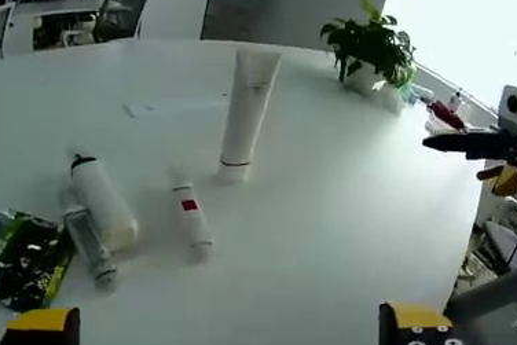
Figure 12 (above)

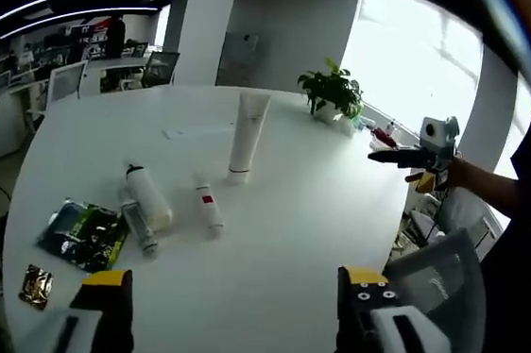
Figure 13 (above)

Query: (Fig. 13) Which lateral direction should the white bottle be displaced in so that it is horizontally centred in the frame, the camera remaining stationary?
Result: right
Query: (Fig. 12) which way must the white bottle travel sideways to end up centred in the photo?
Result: right
